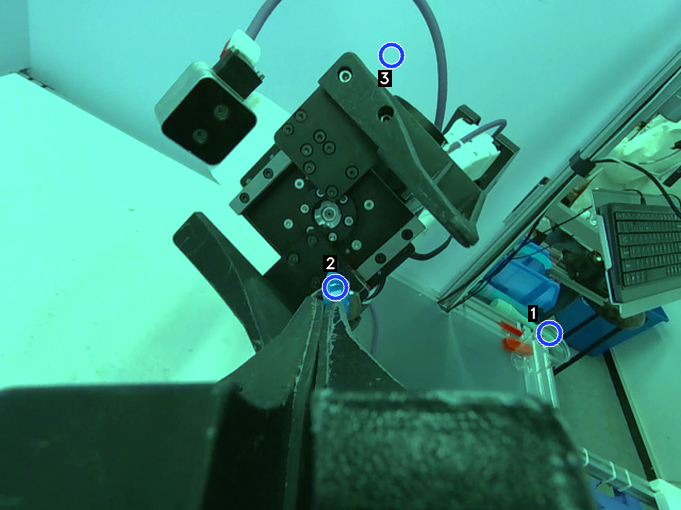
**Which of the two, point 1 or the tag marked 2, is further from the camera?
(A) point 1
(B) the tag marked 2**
A

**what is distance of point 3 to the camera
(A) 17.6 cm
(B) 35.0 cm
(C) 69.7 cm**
C

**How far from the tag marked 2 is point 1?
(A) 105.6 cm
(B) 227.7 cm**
A

